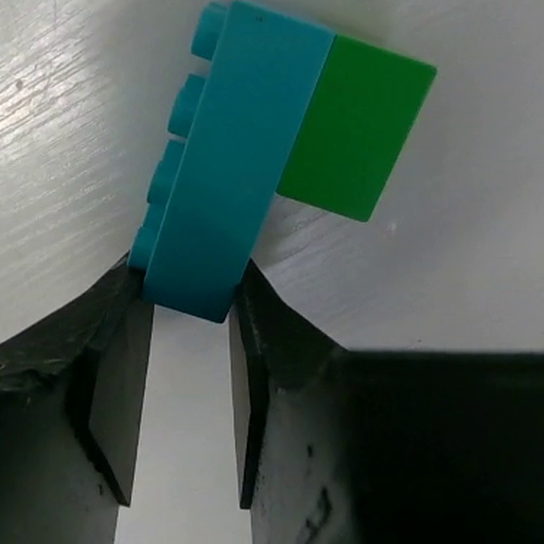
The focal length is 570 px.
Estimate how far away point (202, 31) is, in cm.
10.6
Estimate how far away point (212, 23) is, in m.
0.105
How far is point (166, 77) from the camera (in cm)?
13.1
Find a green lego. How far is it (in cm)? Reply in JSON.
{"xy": [357, 126], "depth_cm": 11.1}
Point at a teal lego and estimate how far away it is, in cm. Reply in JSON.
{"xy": [234, 155], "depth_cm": 10.8}
